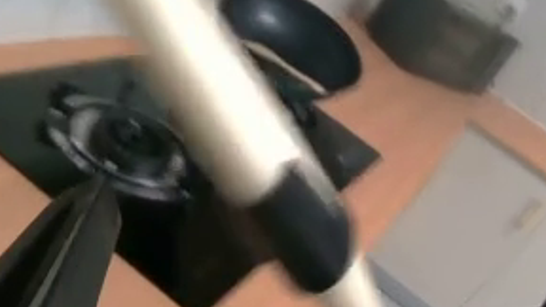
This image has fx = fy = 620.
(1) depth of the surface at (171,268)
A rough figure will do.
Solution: Around 69 centimeters.
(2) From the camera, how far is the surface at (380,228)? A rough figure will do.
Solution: Around 99 centimeters.
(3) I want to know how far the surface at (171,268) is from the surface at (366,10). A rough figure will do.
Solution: Around 155 centimeters.
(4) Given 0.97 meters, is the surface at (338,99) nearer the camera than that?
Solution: Nope.
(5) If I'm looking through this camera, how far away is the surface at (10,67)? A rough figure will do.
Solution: Around 87 centimeters.
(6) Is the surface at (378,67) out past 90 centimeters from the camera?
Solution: Yep.
